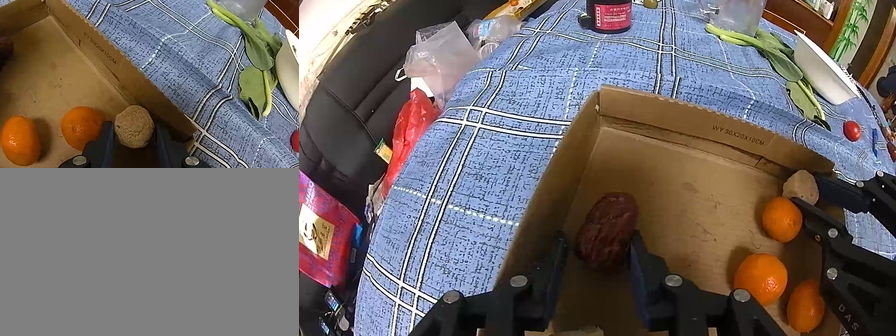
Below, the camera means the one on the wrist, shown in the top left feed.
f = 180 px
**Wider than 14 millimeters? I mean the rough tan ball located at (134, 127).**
yep

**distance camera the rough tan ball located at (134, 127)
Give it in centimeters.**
Approximately 11.3 centimeters.

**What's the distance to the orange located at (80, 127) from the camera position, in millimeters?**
I'd say 108 millimeters.

